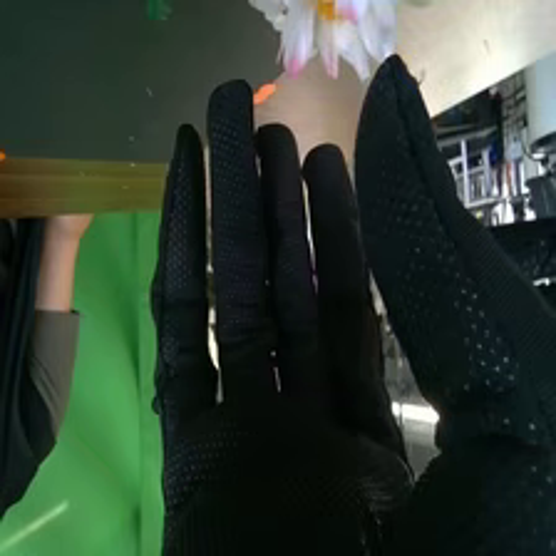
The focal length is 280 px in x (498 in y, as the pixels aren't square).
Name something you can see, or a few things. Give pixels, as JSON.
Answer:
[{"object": "flower", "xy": [328, 28]}]

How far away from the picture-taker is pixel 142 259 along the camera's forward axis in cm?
115.0

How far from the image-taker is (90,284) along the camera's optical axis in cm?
101.6

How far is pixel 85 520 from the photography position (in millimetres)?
1042

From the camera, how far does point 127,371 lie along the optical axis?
109.6cm

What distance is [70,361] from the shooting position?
2.177 feet

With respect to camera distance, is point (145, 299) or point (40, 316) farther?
point (145, 299)

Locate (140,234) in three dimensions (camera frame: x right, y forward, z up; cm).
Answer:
(-57.6, 114.5, 9.6)

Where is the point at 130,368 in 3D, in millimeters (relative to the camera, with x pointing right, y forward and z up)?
(-594, 1102, -206)

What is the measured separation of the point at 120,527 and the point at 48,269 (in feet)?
2.587

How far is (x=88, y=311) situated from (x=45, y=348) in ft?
1.433

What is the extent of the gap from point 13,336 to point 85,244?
0.496 metres

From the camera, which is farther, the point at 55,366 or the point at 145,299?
the point at 145,299

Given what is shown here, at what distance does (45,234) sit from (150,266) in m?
0.573

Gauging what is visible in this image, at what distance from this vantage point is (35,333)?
1.970 feet

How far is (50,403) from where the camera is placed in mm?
629

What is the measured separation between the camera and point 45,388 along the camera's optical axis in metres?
0.619
